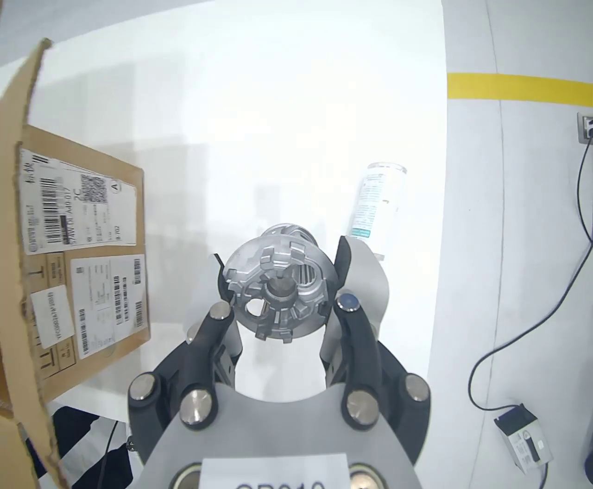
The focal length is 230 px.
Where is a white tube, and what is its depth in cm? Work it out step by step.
Position in the image: (380, 204)
Edge pixels: (354, 203), (395, 213)
Span in the image = √((395 − 354)² + (213 − 203)²) = 42 px
Physical span ≈ 4.2 cm
Distance = focal length × physical span ÷ span in the image = 230 × 4.2 ÷ 42 = 23.0 cm
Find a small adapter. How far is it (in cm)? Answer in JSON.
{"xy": [523, 435], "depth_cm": 70.5}
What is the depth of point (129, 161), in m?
0.28
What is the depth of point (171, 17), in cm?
25.7
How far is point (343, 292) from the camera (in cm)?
8.9
